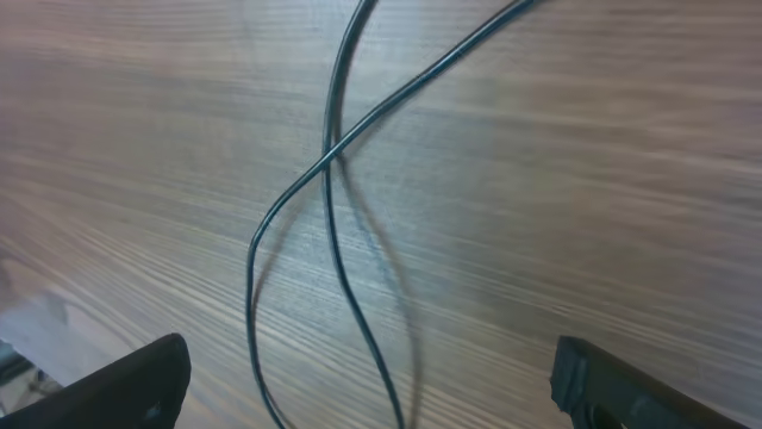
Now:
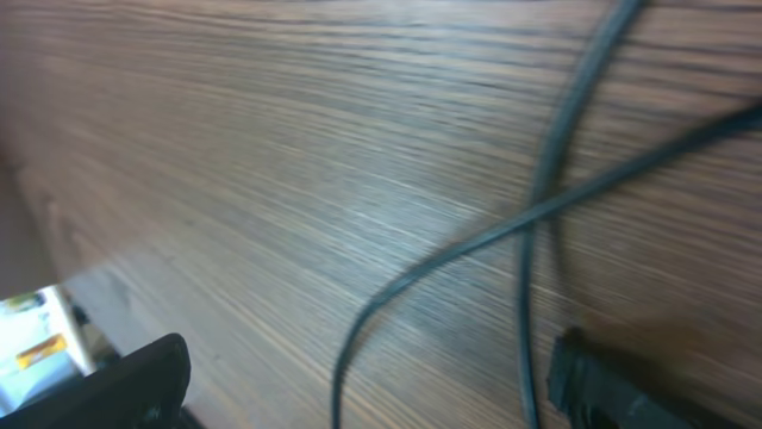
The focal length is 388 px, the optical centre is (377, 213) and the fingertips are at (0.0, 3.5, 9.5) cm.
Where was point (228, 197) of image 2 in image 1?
[155, 191]
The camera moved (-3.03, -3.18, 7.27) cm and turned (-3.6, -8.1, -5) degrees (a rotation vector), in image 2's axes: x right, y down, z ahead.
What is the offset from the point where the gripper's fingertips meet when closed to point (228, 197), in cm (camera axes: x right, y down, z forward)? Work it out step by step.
Same point in image 1: (155, 191)
Lens distortion: small
Corrected for the turn = (155, 191) rotated by (3.6, 8.1, 5) degrees = (225, 153)
Shift in y = 153 - 197 = -44 px
Pixels from centre = 153 - 213 = -60 px
Depth = (focal length * move down - pixels from centre * move ahead) / shift = (388 * (-3.18) - (-60) * 7.27) / (-44) = (-1233.84 - (-436.2)) / (-44) = -797.64 / (-44) = 18.1 cm
Right of the camera = (x - centre x) * depth / focal length = (228 - 377) * 18.1 / 388 = -7.0 cm
Down from the camera = (y - centre y) * depth / focal length = (197 - 213) * 18.1 / 388 = -0.7 cm
Offset = (right, down, depth) - fingertips = (-7.0, -0.7, 18.1) - (0.0, 3.5, 9.5) = (-7.0, -4.2, 8.6) cm
Between the fingers? no
